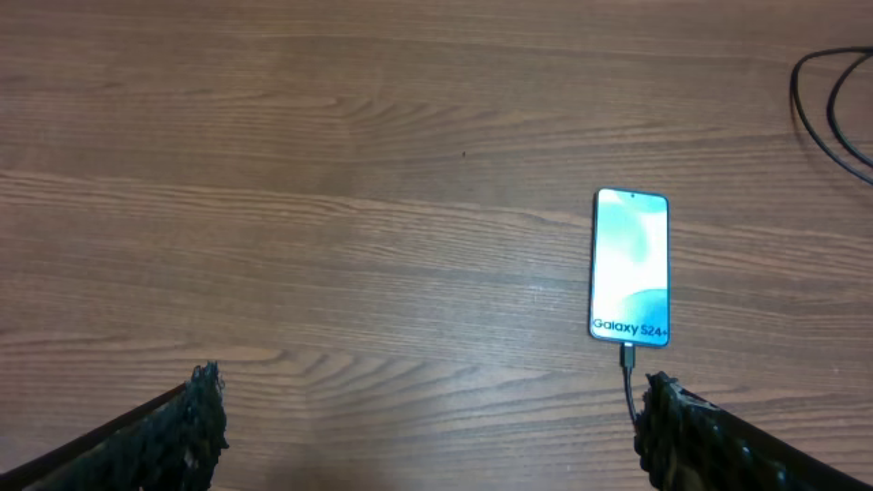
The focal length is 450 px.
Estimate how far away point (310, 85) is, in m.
0.51
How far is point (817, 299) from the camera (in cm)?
44.0
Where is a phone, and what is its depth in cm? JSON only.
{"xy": [629, 319], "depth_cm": 42.5}
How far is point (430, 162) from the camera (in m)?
0.48
